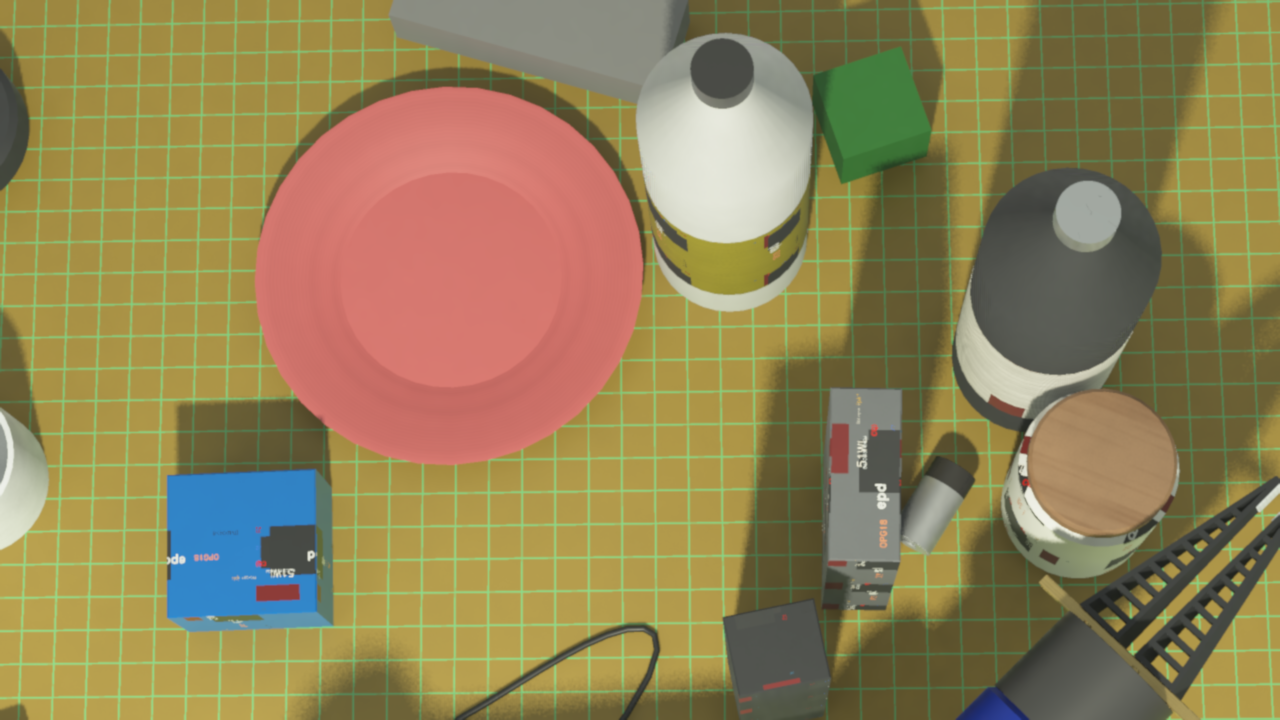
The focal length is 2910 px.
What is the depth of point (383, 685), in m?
1.627
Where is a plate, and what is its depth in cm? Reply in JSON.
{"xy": [448, 275], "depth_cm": 167.2}
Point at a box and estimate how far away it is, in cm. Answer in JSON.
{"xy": [778, 662], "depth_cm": 142.0}
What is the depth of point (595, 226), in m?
1.666
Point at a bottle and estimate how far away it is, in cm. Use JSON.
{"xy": [727, 169], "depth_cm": 141.9}
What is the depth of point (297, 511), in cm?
158.6
